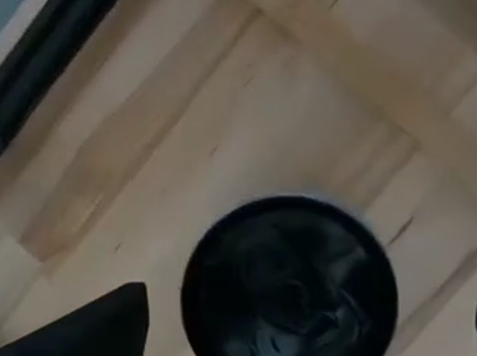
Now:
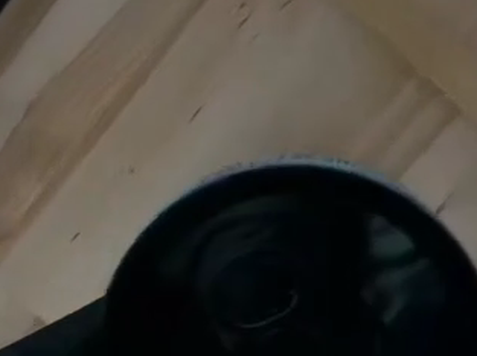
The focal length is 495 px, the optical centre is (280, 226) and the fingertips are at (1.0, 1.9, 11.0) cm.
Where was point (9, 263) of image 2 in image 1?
[65, 269]
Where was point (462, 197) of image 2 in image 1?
[425, 213]
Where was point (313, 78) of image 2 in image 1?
[305, 122]
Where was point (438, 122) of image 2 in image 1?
[402, 156]
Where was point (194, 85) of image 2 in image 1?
[213, 128]
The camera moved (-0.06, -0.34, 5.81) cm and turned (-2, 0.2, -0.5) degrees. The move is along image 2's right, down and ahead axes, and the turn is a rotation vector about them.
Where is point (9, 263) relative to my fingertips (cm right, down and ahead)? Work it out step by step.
Match in image 1: (65, 269)
Lens distortion: small
Without the rotation = (65, 269) rotated by (2, -0.2, 0.5) degrees = (63, 250)
Shift in x = 63 - 9 = 54 px
Pixels from centre = 63 - 280 = -217 px
Depth = (focal length * move right - pixels from centre * move ahead) / shift = (495 * (-0.06) - (-217) * 5.81) / 54 = (-29.7 - (-1260.77)) / 54 = 1231.07 / 54 = 22.8 cm
Right of the camera = (x - centre x) * depth / focal length = (9 - 280) * 22.8 / 495 = -12.5 cm
Down from the camera = (y - centre y) * depth / focal length = (263 - 226) * 22.8 / 495 = 1.7 cm
Offset = (right, down, depth) - fingertips = (-12.5, 1.7, 22.8) - (1.0, 1.9, 11.0) = (-13.5, -0.2, 11.8) cm
Would the fingertips close on that exact spot? no
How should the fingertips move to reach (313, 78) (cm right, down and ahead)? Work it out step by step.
Match in image 1: (305, 122)
Lens distortion: small
Without the rotation = (305, 122) rotated by (2, -0.2, 0.5) degrees = (304, 104)
Shift in y = 104 - 78 = 26 px
Pixels from centre = 104 - 226 = -122 px
Depth = (focal length * move down - pixels from centre * move ahead) / shift = (495 * (-0.34) - (-122) * 5.81) / 26 = (-168.3 - (-708.82)) / 26 = 540.52 / 26 = 20.8 cm
Right of the camera = (x - centre x) * depth / focal length = (313 - 280) * 20.8 / 495 = 1.4 cm
Down from the camera = (y - centre y) * depth / focal length = (78 - 226) * 20.8 / 495 = -6.2 cm
Offset = (right, down, depth) - fingertips = (1.4, -6.2, 20.8) - (1.0, 1.9, 11.0) = (0.4, -8.1, 9.8) cm
Would the fingertips close on that exact spot? no
